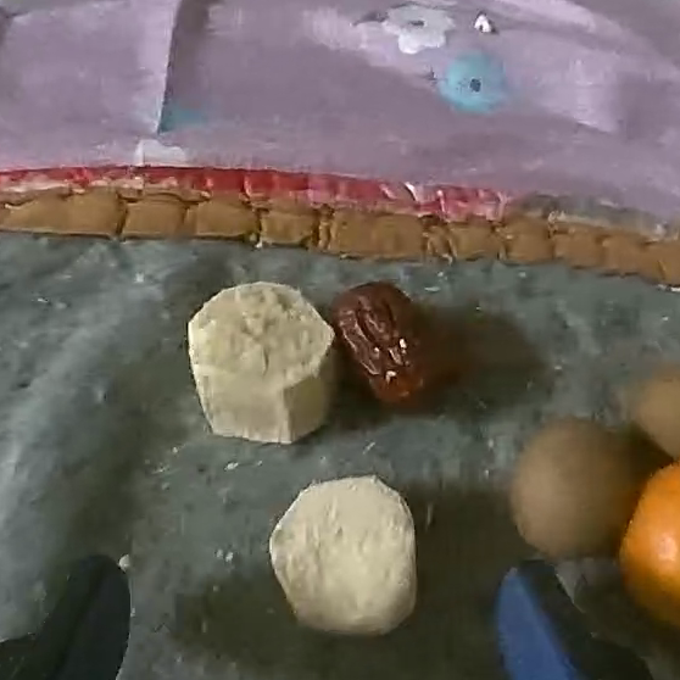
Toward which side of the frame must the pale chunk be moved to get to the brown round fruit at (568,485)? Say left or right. right
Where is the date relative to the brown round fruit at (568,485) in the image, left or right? left
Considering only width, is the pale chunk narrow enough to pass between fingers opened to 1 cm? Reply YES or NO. NO
